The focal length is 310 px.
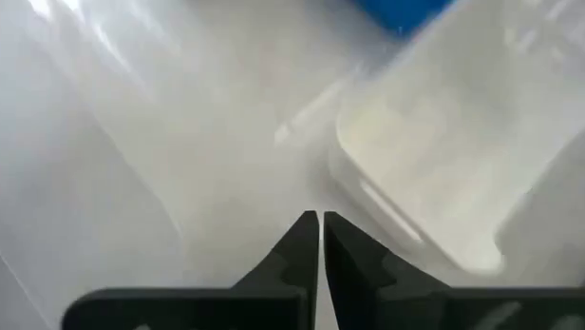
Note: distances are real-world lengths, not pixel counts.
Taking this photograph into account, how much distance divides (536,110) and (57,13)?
1.550 feet

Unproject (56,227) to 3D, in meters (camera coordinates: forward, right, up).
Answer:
(0.244, -0.189, -0.050)

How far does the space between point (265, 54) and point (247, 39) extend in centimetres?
2.3

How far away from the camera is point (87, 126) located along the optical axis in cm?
26.5

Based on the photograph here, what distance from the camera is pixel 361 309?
0.213 feet

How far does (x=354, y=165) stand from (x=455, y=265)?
123mm

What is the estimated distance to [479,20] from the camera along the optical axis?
0.329 m

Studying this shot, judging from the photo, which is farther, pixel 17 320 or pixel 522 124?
pixel 522 124

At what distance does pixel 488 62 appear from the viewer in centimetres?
31.8

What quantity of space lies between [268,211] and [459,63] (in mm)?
244

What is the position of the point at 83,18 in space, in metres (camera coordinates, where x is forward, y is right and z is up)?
(0.288, -0.196, 0.137)

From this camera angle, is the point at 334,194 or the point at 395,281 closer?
the point at 395,281

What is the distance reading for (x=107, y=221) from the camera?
0.249 m

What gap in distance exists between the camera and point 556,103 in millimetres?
312

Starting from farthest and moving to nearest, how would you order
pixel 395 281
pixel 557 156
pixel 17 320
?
pixel 557 156 → pixel 17 320 → pixel 395 281

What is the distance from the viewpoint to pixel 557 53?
327mm

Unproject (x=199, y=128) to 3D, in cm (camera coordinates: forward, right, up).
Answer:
(27.4, -8.2, 3.2)

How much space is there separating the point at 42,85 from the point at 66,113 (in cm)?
3.5

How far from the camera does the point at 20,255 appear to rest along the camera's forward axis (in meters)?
0.237

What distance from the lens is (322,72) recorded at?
29.8 centimetres

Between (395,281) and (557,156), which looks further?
(557,156)

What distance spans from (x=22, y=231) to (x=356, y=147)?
28.4 centimetres

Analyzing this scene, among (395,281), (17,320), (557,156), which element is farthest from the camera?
(557,156)
